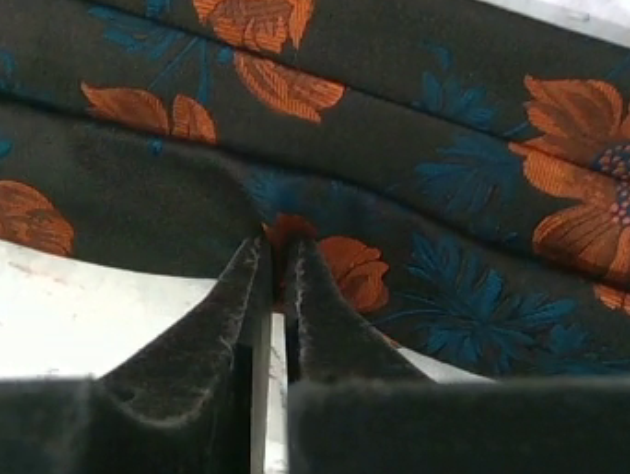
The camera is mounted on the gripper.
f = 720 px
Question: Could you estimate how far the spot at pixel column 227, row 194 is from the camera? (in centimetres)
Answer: 14.4

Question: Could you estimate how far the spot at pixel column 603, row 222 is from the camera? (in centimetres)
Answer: 13.8

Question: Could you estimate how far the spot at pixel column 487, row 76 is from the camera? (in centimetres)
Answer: 12.8

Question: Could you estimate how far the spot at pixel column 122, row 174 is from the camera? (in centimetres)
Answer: 14.3

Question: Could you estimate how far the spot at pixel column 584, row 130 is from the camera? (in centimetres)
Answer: 13.1

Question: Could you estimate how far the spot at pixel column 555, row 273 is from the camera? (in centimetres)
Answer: 14.3

